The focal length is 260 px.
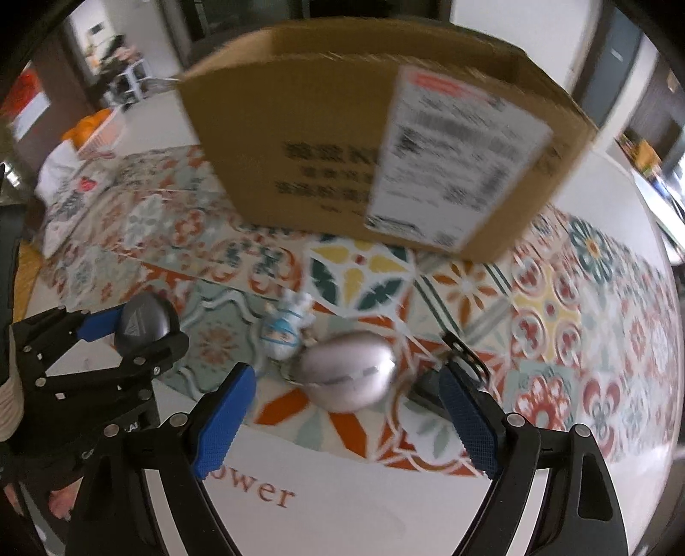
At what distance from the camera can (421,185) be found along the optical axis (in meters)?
0.14

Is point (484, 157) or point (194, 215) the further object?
point (194, 215)

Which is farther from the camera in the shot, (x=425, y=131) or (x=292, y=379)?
(x=292, y=379)

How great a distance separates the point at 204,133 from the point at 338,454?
0.24m

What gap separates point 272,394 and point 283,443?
0.125 ft

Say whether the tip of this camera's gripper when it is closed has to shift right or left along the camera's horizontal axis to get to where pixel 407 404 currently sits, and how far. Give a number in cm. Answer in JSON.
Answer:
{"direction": "right", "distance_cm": 4.3}

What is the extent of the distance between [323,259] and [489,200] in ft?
0.45

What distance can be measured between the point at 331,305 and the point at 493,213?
13.6cm

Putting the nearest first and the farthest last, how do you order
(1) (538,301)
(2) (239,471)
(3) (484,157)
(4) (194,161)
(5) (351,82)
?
(5) (351,82) < (3) (484,157) < (2) (239,471) < (1) (538,301) < (4) (194,161)

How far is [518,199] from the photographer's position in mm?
128

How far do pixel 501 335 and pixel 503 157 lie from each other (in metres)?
0.14

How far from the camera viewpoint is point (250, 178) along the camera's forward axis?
16.8 centimetres

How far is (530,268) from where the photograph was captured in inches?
8.23

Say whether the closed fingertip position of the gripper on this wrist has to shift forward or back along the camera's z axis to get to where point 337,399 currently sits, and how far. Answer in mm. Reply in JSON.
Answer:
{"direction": "forward", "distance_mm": 23}

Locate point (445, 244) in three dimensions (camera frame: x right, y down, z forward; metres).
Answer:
(0.078, -0.039, 0.194)

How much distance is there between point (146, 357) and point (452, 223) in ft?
0.69

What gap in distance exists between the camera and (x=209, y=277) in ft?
0.71

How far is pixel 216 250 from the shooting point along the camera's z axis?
0.23 meters

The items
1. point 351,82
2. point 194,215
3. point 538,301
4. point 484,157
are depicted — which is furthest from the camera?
point 194,215

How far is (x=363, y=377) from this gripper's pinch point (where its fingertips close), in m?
0.03

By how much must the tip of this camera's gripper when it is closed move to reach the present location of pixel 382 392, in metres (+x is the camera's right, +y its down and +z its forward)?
(0.022, 0.026, 0.030)

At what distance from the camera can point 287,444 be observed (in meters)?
0.17

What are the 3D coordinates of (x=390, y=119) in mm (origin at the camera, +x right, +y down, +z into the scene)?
(21, -85, 106)

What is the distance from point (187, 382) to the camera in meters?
0.18

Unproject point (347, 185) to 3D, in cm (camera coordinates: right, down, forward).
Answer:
(0.1, -7.0, 15.9)

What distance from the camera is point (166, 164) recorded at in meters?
0.29

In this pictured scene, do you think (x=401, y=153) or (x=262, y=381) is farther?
(x=262, y=381)
